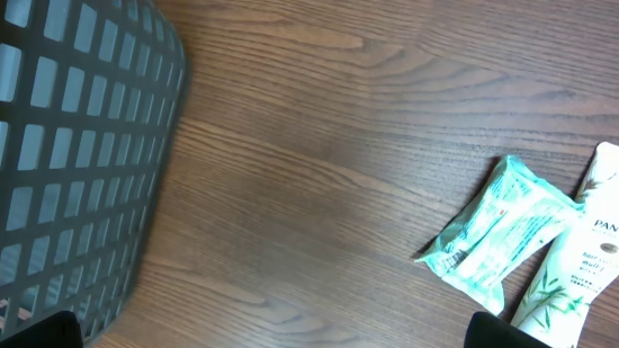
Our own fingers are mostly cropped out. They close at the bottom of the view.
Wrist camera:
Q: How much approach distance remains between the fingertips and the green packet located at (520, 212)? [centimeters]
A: The axial distance from the jaws to the green packet located at (520, 212) is 21 centimeters.
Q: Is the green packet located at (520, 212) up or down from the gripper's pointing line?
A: To aim directly at the green packet located at (520, 212), the end effector must shift, in its own frame, down.
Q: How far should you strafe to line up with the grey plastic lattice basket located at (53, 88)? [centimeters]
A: Lining my fingers up with the grey plastic lattice basket located at (53, 88) takes a sideways move of 12 centimeters left.
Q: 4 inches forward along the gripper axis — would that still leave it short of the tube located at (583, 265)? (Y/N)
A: Y
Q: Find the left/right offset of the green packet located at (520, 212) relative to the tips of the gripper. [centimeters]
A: For the fingers to line up with the green packet located at (520, 212), the hand should shift 22 centimeters right.
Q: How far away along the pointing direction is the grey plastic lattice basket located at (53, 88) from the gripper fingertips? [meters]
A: Ignoring sideways offset, the grey plastic lattice basket located at (53, 88) is ahead of the fingertips along the approach axis by 0.14 meters.
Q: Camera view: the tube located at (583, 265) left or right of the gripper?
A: Aligning the TCP with the tube located at (583, 265) requires a shift to the right.
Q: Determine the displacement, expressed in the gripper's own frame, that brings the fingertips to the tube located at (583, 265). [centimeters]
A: Measured from the fingertips in the gripper's own frame, the tube located at (583, 265) lies 27 centimeters right, 11 centimeters down and 19 centimeters forward.
